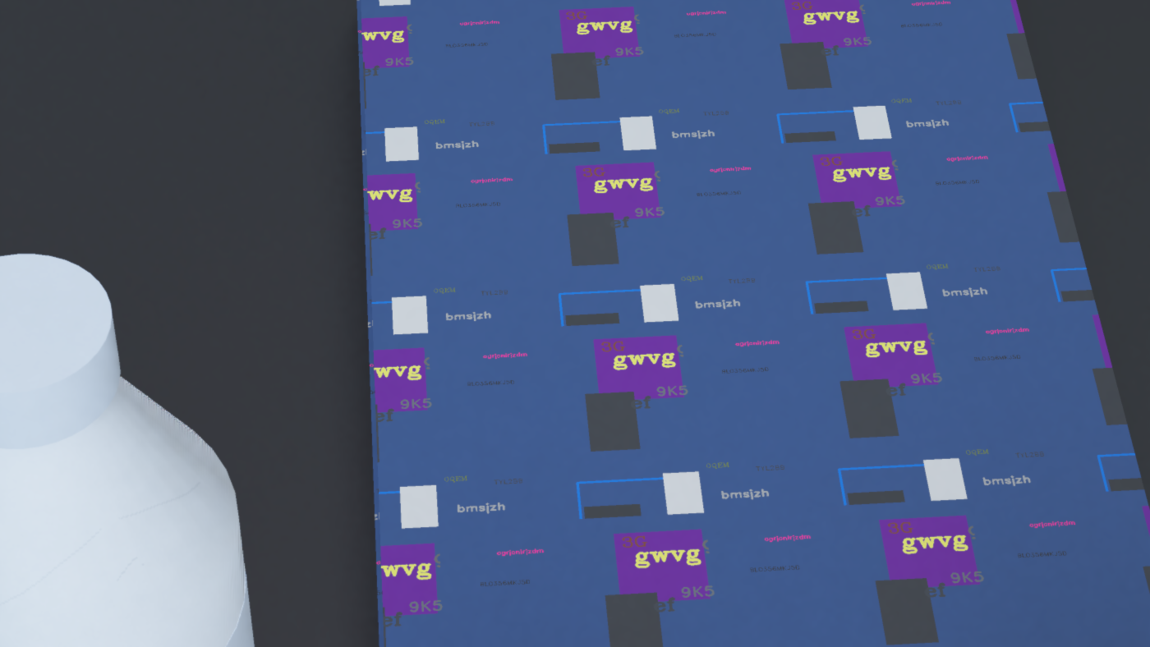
### please estimate depth for the spot at <854, 469>
Measure in centimetres. Round it. Just the number.
65

### Can you tell how far the spot at <607, 497> is from the camera? Measure in centimetres. Round it. Just the number.
64

### Estimate depth: the spot at <687, 282>. Measure in centimetres. Round it. Just the number.
69

### Can you tell how far the spot at <488, 358> is from the camera? Measure in centimetres. Round it. Just the number.
67

### How far do you reckon the spot at <410, 273> is from the spot at <687, 282>? Measure in centimetres. Round it. Just the number.
6

